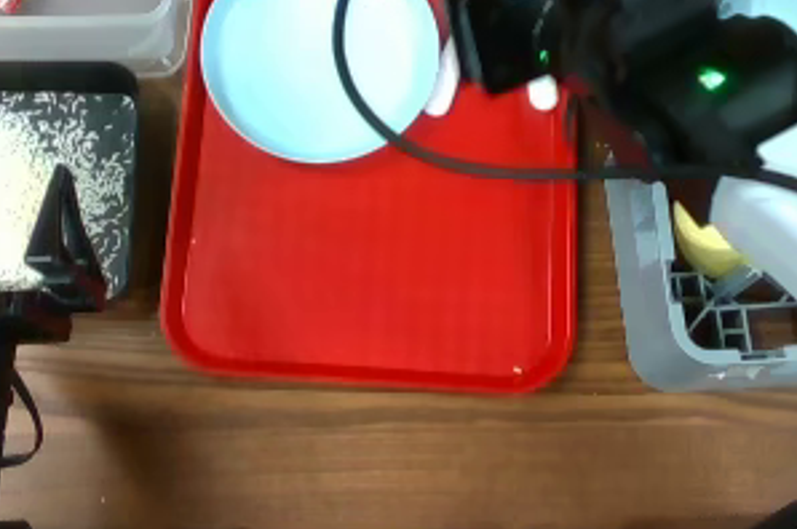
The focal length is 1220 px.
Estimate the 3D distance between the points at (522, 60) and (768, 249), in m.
0.212
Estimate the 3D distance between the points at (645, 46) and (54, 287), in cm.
35.9
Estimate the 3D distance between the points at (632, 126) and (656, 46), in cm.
5.3
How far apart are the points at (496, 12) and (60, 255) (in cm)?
27.6
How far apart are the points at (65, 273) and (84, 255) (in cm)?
3.9
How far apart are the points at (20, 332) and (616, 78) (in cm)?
37.7
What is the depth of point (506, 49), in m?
0.670
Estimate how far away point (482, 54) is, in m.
0.666
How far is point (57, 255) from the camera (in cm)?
68.2
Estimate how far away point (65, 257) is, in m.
0.685
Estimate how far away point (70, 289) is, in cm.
70.4
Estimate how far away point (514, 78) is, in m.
0.678
